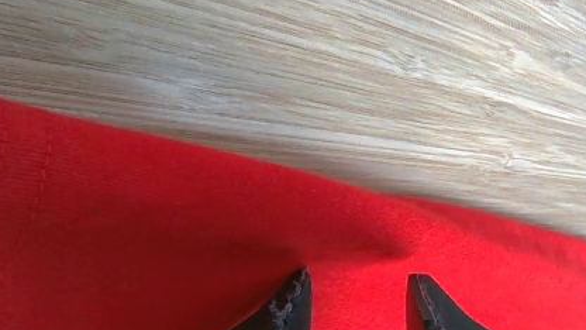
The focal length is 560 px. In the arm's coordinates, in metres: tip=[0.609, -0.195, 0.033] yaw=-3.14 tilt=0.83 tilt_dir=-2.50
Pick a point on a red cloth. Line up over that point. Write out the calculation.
Red cloth: pixel (85, 243)
Spot straight below the gripper: (349, 272)
Error right in the image ~ -0.062 m
Error up in the image ~ 0.029 m
Image right, in the arm's axes = (cos(yaw), sin(yaw)) = (cos(-3.14), sin(-3.14)) = (-1.000, -0.002)
Image up, in the arm's axes = (-sin(yaw), cos(yaw)) = (0.002, -1.000)
Move = error right * image right + error up * image up = -0.062 * (-1.000, -0.002) + 0.029 * (0.002, -1.000) = (0.062, -0.029) m
New position = tip + move = (0.609, -0.195) + (0.062, -0.029) = (0.671, -0.224) m
Distance to move = sqrt(0.062**2 + (-0.029)**2) = 0.068 m
Lined up already (within 0.02 m)? 0.068 >= 0.02, so no
